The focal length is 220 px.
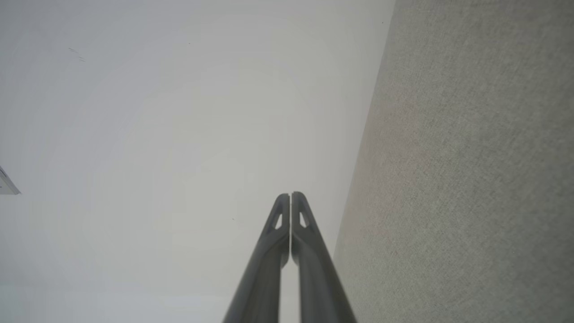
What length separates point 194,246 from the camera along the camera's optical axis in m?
0.64

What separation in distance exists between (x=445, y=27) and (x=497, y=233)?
0.554 feet

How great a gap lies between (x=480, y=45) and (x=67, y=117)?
72.3 centimetres

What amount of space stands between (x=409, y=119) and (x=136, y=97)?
521mm

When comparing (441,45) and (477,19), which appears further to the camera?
(441,45)

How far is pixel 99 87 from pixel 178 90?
0.575 feet

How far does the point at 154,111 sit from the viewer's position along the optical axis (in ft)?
1.59

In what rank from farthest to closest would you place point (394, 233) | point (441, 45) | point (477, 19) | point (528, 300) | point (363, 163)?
point (363, 163)
point (394, 233)
point (441, 45)
point (477, 19)
point (528, 300)

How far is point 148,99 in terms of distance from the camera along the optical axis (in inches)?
18.63

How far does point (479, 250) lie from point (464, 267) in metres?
0.02

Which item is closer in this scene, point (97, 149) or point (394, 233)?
point (394, 233)

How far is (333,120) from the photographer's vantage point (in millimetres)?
504

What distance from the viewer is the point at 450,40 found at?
178mm

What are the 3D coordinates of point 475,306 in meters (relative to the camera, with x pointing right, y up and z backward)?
(0.133, -0.103, -0.151)

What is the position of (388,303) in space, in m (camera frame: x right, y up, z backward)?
(0.126, -0.178, -0.274)

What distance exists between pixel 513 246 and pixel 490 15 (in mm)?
149

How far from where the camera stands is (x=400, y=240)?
248mm

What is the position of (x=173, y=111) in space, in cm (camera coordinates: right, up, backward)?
(-24.8, 11.0, -48.3)

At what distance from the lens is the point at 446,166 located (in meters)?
0.18

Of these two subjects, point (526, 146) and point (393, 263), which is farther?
point (393, 263)

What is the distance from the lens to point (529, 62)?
0.12 m

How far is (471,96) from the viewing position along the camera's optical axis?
6.19 inches

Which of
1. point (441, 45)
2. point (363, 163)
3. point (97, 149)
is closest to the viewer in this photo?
point (441, 45)
